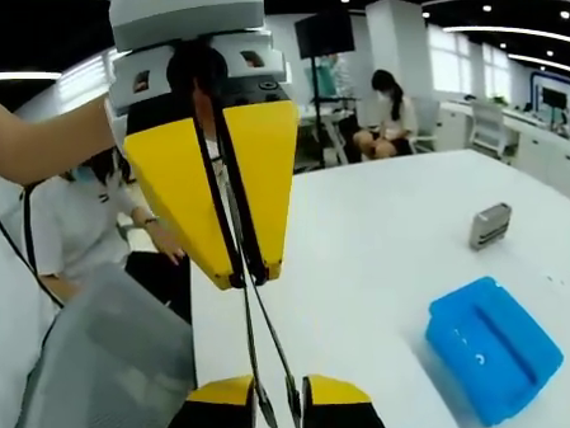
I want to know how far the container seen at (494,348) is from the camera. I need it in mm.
Approximately 227 mm.
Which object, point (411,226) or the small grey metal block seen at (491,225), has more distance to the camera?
point (411,226)
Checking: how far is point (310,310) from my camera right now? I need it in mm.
Approximately 347 mm.
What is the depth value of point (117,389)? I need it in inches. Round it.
Maybe 8 in.
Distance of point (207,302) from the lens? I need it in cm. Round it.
About 38 cm.
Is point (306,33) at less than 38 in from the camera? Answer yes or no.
No.
